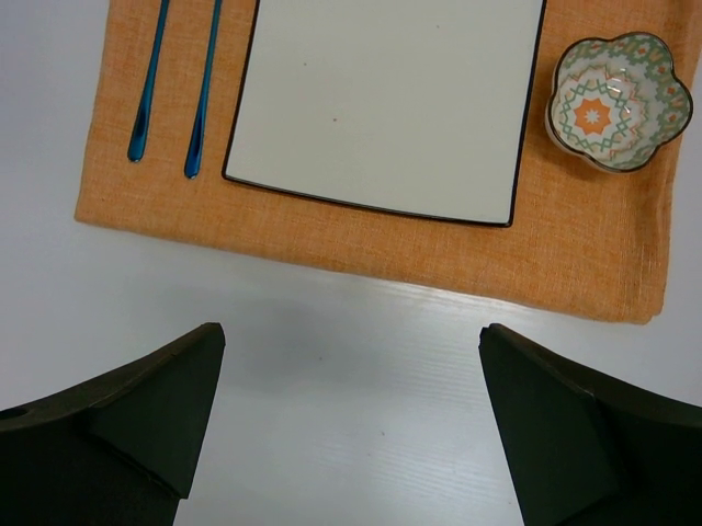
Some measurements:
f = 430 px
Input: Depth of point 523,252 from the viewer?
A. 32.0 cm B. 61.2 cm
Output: A
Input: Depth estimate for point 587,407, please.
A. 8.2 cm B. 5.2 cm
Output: A
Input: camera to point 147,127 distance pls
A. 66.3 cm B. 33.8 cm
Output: B
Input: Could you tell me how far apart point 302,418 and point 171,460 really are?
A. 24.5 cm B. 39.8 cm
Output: A
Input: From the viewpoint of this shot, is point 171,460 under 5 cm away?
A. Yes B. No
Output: B
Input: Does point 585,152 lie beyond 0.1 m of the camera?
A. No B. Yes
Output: B
